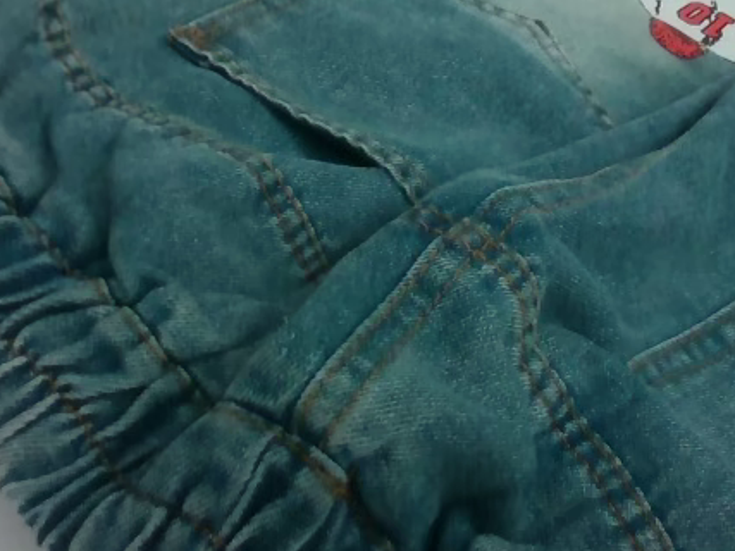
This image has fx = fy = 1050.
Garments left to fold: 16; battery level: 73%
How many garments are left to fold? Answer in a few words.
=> 16 garments
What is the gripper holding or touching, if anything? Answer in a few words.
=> No gripper is visible
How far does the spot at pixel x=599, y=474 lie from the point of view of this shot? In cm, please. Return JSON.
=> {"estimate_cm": 22.1}
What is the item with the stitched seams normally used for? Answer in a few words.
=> Wearing as clothing
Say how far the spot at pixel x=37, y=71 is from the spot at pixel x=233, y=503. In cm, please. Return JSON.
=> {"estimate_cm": 13.0}
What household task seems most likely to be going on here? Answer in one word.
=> Folding
